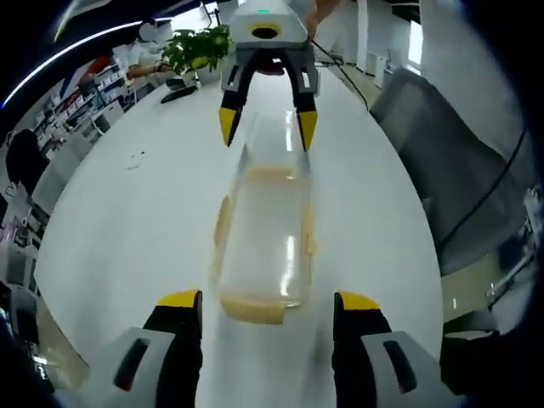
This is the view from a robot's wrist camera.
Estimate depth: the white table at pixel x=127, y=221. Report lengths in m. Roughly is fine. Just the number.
0.25

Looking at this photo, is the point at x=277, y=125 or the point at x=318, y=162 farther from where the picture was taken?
point at x=277, y=125

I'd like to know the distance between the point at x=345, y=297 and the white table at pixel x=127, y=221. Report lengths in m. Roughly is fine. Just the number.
0.34

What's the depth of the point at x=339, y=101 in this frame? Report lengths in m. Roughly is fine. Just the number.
0.41

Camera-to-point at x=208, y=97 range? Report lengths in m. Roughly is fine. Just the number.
0.51

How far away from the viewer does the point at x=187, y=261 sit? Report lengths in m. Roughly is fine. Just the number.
0.20

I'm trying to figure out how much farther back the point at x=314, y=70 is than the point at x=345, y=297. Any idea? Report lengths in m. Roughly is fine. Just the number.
0.05

